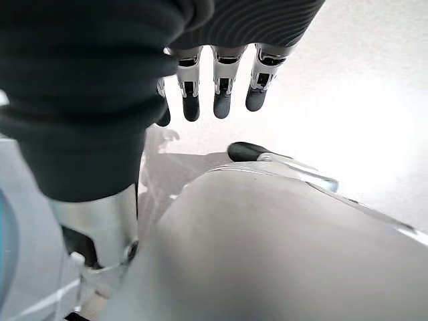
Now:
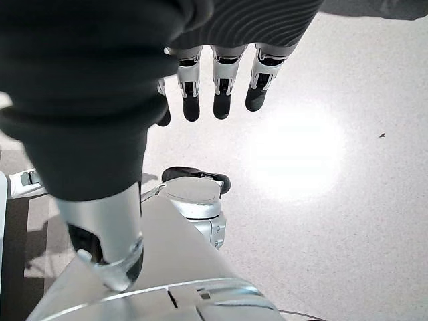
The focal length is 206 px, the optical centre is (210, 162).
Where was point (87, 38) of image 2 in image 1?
on the gripper
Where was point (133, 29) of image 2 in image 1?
on the gripper
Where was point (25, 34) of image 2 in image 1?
on the gripper
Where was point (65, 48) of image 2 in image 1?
on the gripper
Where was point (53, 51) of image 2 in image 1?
on the gripper
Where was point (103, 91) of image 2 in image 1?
on the gripper
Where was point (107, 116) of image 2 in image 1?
on the gripper
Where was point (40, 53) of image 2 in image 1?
on the gripper
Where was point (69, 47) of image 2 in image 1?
on the gripper
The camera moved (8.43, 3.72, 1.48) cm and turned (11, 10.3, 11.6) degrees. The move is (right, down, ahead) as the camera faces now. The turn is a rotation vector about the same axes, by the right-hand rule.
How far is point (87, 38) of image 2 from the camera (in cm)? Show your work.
Match in image 1: it moves with the camera, so can't triangulate
Depth by eye ≈ 4.2 cm
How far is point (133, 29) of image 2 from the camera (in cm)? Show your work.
Match in image 1: it moves with the camera, so can't triangulate
Depth by eye ≈ 4.5 cm
